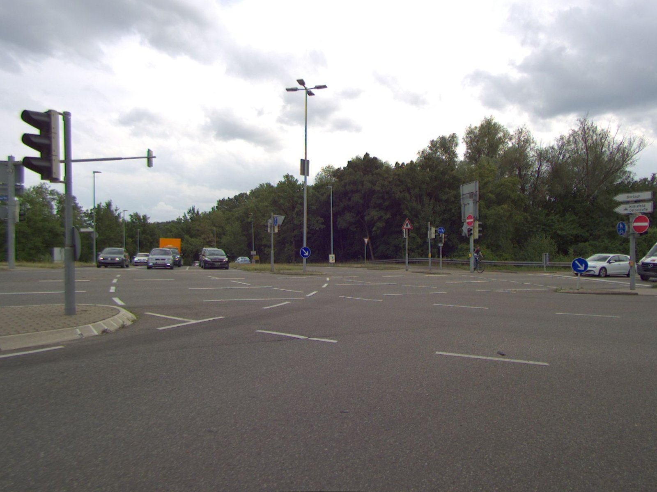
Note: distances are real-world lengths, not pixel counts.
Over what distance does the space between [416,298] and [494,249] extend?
3549 centimetres

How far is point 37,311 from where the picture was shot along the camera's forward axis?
7.03m

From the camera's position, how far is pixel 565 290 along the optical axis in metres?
15.6

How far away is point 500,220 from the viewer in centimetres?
4199

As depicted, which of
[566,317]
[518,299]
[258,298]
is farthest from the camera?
[518,299]

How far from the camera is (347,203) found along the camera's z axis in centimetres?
5043

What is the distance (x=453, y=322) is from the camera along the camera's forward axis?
7.94 m

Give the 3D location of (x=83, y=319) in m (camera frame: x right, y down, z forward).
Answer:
(-3.96, 1.15, 6.51)

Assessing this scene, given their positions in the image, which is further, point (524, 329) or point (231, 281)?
point (231, 281)

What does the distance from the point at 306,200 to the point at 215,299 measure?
40.4 meters

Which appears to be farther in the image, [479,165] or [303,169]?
[479,165]

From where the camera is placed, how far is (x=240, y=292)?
12069 millimetres

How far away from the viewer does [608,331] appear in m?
7.47

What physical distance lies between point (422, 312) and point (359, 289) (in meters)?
5.23

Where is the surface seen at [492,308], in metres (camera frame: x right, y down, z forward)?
(4.16, 1.51, 10.24)

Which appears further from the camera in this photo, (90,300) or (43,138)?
(90,300)

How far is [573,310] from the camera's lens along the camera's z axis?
1009cm

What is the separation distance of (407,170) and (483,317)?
1428 inches

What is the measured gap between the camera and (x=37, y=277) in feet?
46.2

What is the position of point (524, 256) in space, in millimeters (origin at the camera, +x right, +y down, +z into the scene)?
(20326, 1002, 42073)

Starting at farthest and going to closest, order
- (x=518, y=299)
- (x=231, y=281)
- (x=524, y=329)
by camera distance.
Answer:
(x=231, y=281) > (x=518, y=299) > (x=524, y=329)

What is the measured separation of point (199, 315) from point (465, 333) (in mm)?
4879

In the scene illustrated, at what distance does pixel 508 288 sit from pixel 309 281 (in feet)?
26.0
